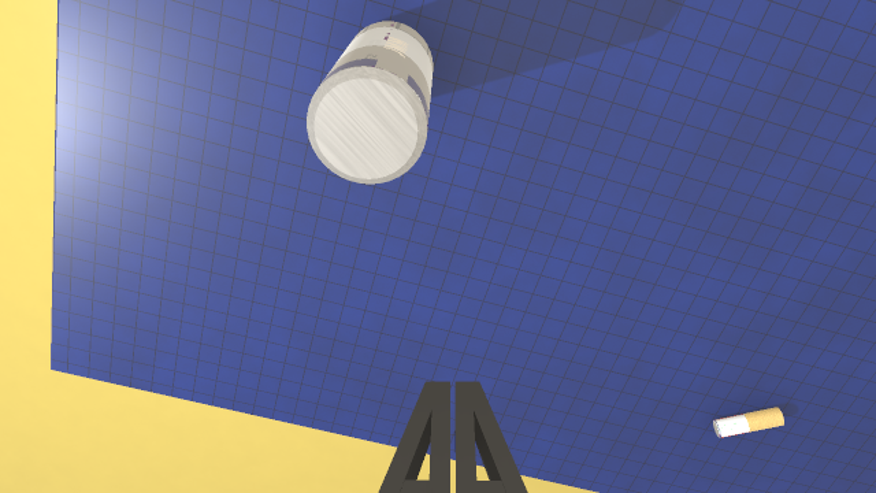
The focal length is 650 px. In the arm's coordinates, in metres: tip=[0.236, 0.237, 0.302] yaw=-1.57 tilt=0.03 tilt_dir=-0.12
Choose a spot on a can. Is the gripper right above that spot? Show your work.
Can: pixel (374, 106)
Where the gripper would land: (449, 36)
Error right in the image ~ -0.032 m
Error up in the image ~ -0.006 m
Image right, in the arm's axes = (cos(yaw), sin(yaw)) = (cos(-1.57), sin(-1.57)) = (0.001, -1.000)
Image up, in the arm's axes = (-sin(yaw), cos(yaw)) = (1.000, 0.001)
Move = error right * image right + error up * image up = -0.032 * (0.001, -1.000) + (-0.006) * (1.000, 0.001) = (-0.006, 0.032) m
New position = tip + move = (0.236, 0.237) + (-0.006, 0.032) = (0.230, 0.269) m
Distance to move = sqrt((-0.006)**2 + 0.032**2) = 0.033 m
Lined up (within 0.02 m)? 0.033 >= 0.02, so no
